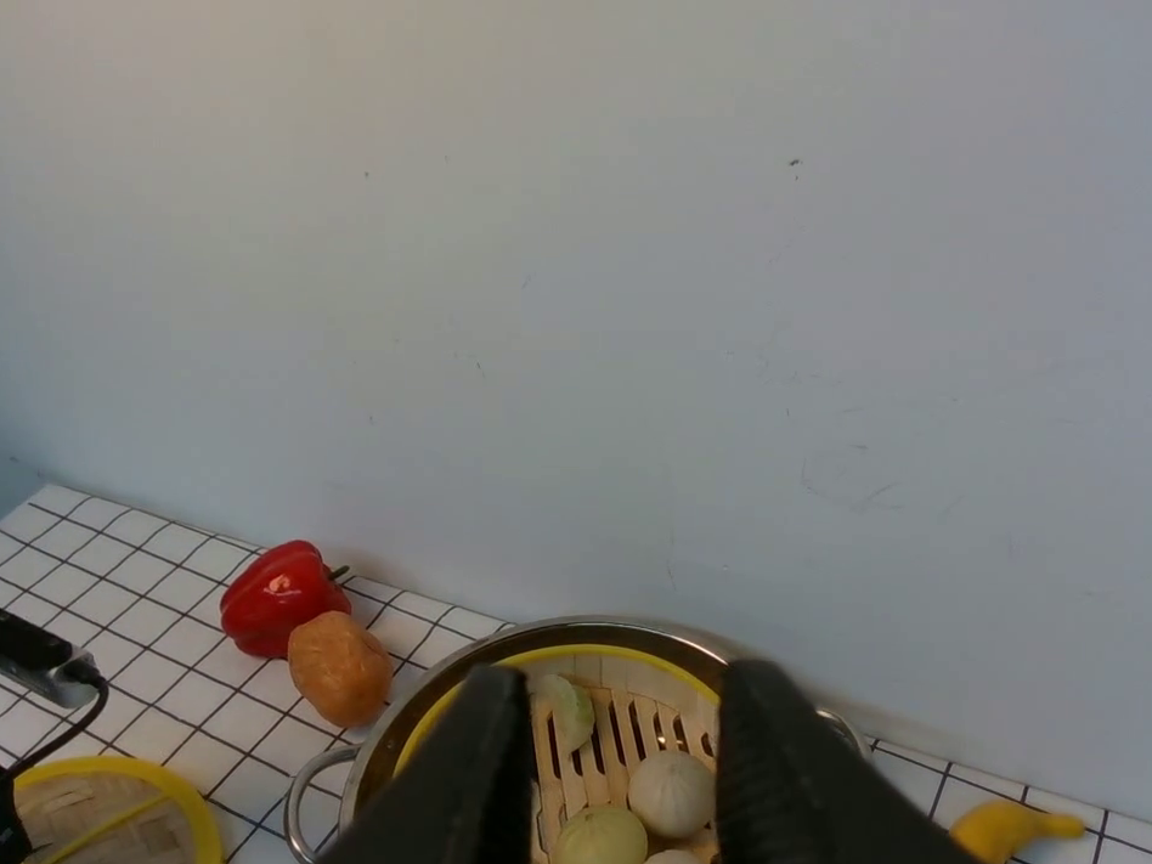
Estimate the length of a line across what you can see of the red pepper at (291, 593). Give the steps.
Actual size ~ 8.6 cm
Endpoints: (229, 635), (327, 569)
Size in pixels = sqrt((327 - 229)**2 + (635 - 569)**2) = 118 px
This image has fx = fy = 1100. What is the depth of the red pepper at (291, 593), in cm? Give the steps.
Depth = focal length * actual size / size in pixels = 1100 * 8.6 / 118 = 80.2 cm
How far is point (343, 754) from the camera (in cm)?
72.1
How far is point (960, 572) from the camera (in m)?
0.642
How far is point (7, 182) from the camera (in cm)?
82.8
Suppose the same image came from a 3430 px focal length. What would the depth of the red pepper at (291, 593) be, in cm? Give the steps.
Depth = focal length * actual size / size in pixels = 3430 * 8.6 / 118 = 250.0 cm
